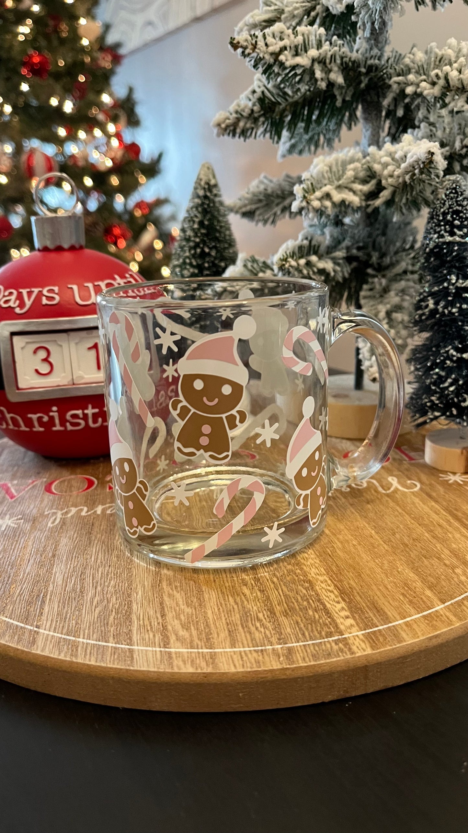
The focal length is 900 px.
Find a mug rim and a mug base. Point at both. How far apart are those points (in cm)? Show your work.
Mug rim: pixel (212, 303), depth ≈ 29.4 cm
Mug base: pixel (225, 527), depth ≈ 30.0 cm
Difference in the image plane ≈ 7.4 cm
Depth difference = 30.0 - 29.4 = 0.6 cm
Straight-line distance = sqrt(difference in the image plane^2 + depth difference^2) = sqrt(7.4^2 + 0.6^2) = 7.4 cm
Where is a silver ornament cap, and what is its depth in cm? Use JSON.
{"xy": [57, 223], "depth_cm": 40.3}
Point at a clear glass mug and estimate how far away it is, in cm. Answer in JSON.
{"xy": [230, 416], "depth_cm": 30.3}
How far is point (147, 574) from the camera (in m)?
0.310
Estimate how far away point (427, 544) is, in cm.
32.4
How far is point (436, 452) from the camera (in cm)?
39.1
